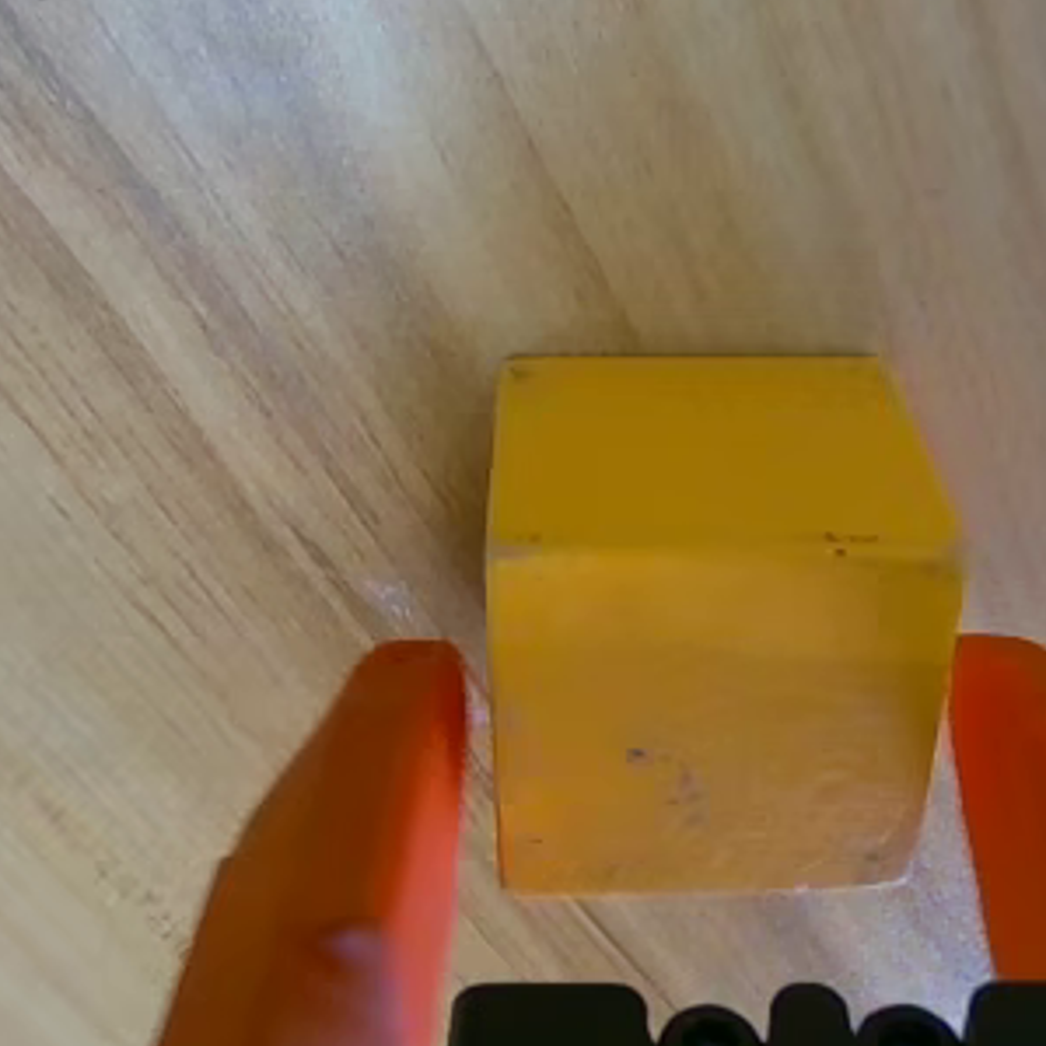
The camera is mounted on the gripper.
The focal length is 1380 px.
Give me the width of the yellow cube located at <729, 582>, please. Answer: 4.0 centimetres
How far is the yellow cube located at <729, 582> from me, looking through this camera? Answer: 11.4 centimetres
